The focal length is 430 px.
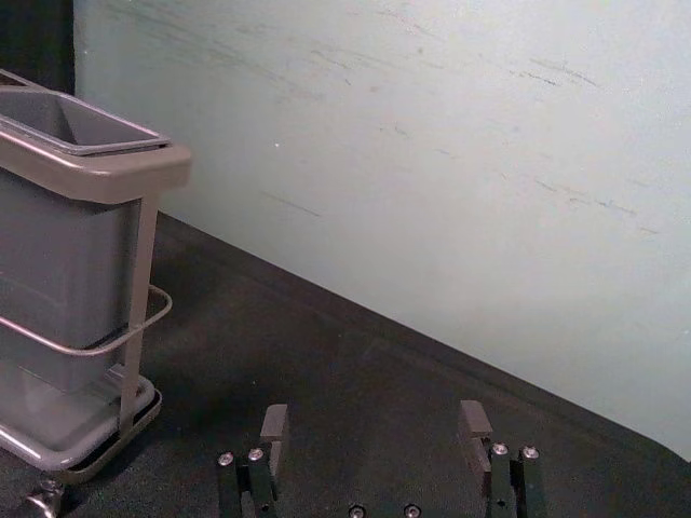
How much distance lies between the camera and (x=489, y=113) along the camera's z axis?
1.975 feet

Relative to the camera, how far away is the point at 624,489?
333mm

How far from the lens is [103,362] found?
8.03 inches

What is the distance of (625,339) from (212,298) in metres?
0.636

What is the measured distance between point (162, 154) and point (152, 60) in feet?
2.343

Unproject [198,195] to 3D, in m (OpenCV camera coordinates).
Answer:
(-0.289, -0.127, 0.837)

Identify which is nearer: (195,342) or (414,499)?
(414,499)

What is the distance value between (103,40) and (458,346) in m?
0.857

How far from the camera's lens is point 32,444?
206 mm

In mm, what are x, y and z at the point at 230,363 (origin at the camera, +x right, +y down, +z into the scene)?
(-85, 77, 317)

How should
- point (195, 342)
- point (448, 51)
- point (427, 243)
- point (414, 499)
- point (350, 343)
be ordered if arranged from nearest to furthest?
point (414, 499) < point (195, 342) < point (350, 343) < point (448, 51) < point (427, 243)

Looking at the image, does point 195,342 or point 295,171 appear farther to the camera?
point 295,171

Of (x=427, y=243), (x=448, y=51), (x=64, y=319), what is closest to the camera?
(x=64, y=319)

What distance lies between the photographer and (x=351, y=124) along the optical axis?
2.219 feet

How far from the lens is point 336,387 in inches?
12.95

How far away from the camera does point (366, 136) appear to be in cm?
67.6

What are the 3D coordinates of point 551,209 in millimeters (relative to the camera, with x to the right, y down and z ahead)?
(305, -74, 625)

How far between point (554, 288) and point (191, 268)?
21.58 inches

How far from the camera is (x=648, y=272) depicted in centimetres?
61.5

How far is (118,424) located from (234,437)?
0.232 feet

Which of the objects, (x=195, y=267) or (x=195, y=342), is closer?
(x=195, y=342)

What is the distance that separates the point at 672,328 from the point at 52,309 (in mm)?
770

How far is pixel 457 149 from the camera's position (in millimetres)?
636
